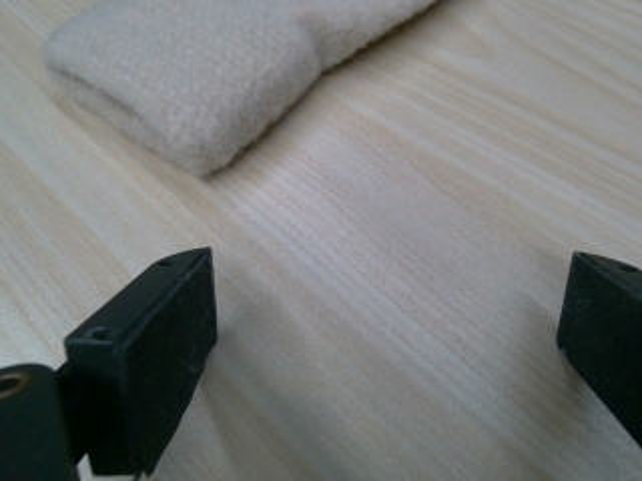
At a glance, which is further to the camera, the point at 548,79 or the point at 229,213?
the point at 548,79

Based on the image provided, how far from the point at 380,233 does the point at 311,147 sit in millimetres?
35

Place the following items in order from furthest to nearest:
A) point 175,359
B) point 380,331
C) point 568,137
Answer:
point 568,137 → point 380,331 → point 175,359

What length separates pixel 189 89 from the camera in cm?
11.9

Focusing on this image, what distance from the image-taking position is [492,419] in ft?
0.305

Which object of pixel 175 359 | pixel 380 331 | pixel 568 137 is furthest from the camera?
pixel 568 137

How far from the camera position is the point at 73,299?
0.110 metres

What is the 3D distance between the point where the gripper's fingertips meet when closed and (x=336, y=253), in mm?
12

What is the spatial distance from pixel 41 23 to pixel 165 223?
4.22 inches

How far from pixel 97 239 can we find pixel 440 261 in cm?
9.1

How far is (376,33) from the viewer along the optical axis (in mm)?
146

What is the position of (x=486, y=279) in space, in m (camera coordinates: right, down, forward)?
(0.042, 0.010, 0.109)

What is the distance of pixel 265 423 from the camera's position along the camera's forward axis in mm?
95

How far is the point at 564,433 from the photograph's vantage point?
9.1cm

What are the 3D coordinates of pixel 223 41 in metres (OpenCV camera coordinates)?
(-0.028, -0.058, 0.128)

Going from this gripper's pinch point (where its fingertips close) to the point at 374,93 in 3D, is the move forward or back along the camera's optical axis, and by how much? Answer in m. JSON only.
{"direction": "forward", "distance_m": 0.030}

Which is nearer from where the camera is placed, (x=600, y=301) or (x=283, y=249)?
(x=600, y=301)

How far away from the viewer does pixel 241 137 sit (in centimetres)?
12.4

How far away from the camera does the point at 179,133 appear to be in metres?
0.116

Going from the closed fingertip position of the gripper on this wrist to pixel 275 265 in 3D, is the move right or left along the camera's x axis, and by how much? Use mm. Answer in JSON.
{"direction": "left", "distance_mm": 26}

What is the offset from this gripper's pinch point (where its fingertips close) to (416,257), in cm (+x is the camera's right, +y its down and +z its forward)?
(1.0, -0.2, 0.1)

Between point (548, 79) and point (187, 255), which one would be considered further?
point (548, 79)

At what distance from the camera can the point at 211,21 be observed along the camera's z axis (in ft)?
0.433

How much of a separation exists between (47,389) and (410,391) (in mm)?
70

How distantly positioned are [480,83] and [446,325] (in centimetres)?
8.6

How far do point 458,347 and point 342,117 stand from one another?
0.078m

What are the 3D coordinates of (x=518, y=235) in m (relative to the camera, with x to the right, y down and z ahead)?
(0.053, -0.001, 0.115)
